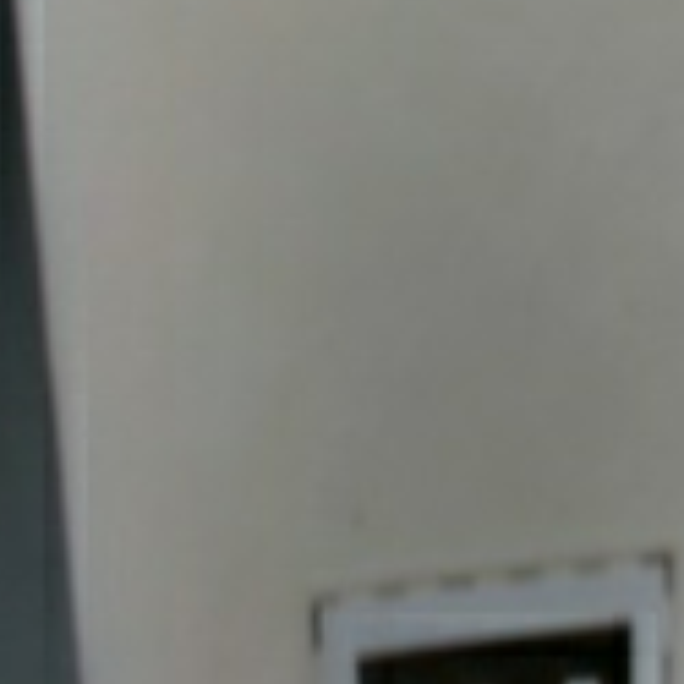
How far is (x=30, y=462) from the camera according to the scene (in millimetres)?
264

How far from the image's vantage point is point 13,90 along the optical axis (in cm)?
24.6

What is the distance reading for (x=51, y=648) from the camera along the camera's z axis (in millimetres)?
273

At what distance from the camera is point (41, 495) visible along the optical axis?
0.871 ft

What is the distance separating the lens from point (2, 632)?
0.275 metres

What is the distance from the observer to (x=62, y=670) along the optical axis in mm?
274
